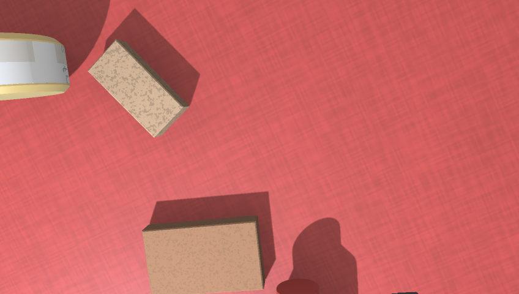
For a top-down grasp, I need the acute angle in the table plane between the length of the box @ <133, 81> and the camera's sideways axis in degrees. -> 45 deg
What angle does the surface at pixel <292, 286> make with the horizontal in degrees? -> 90 deg
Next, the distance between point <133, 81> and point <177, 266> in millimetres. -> 136 millimeters
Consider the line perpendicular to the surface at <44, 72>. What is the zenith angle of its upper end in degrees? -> 74 deg
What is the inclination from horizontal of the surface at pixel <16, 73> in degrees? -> 49 deg
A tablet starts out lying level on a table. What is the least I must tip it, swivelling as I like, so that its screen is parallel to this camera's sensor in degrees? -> 9 deg
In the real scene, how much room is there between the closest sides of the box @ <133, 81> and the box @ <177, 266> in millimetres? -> 67 millimeters
